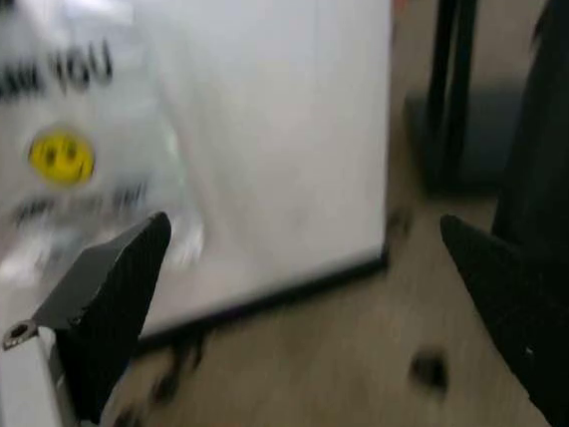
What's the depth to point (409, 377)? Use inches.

That's 21.6 in.

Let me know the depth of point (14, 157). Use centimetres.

Maybe 43.6 cm.

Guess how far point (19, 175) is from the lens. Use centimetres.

44.9 cm or so.

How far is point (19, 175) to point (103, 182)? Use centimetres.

About 11.9 cm, straight-line.

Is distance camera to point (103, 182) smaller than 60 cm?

yes

